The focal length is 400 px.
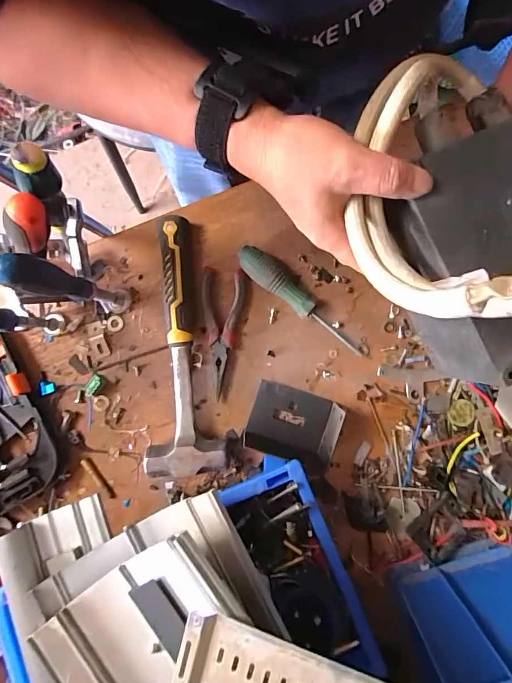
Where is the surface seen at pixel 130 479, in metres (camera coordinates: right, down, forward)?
(-0.142, 0.154, 0.491)

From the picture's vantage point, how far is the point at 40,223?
324 millimetres

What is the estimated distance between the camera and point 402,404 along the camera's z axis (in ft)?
1.557

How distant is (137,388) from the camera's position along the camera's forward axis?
49.2 centimetres

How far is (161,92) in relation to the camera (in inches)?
8.83

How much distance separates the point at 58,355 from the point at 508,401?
1.748 ft

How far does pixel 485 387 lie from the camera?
46.9 centimetres

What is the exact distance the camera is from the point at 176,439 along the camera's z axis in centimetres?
46.5

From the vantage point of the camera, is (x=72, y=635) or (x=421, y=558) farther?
(x=421, y=558)

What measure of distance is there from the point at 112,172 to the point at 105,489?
3.119ft

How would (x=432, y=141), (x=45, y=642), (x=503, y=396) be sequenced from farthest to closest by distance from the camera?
(x=503, y=396), (x=45, y=642), (x=432, y=141)

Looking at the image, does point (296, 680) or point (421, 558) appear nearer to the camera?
point (296, 680)

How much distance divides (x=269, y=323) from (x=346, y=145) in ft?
0.942

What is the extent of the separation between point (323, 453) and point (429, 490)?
0.425 ft

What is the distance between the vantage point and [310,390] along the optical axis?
484 mm

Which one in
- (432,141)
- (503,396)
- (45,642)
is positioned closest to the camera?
(432,141)

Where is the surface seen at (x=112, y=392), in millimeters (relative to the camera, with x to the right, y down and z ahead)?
(-166, 56, 490)

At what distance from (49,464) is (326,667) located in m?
0.349

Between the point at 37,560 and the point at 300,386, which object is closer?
the point at 37,560

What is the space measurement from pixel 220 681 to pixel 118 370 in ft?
1.013

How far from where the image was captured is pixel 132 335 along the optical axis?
1.618 ft

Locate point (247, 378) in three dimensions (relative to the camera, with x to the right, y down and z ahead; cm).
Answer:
(-0.8, 4.0, 48.6)

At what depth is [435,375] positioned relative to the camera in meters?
0.465
